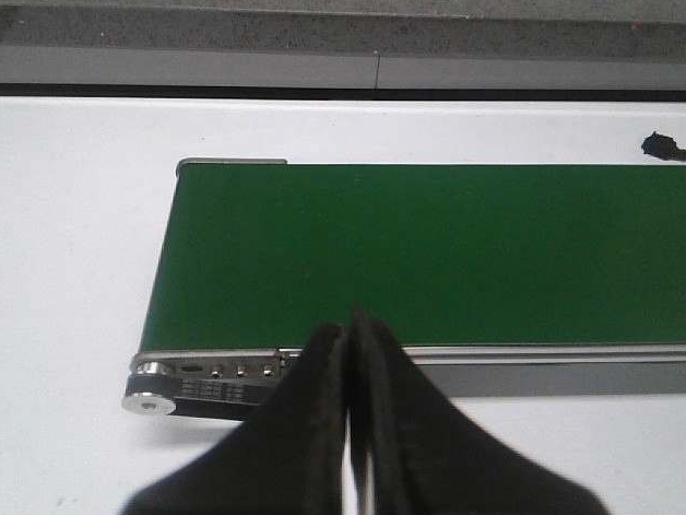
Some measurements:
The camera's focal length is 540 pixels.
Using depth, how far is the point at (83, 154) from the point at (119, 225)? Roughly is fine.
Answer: 4 in.
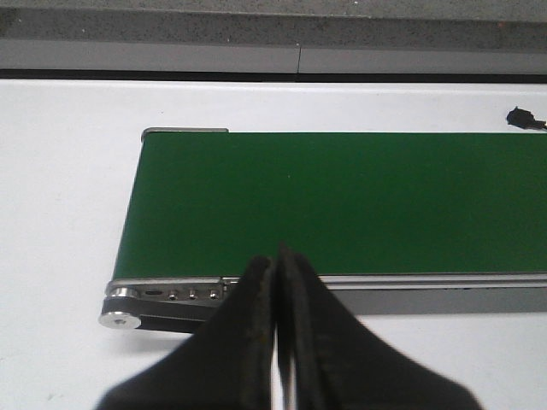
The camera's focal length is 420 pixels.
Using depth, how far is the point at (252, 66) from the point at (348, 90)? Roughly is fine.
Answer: 5 in.
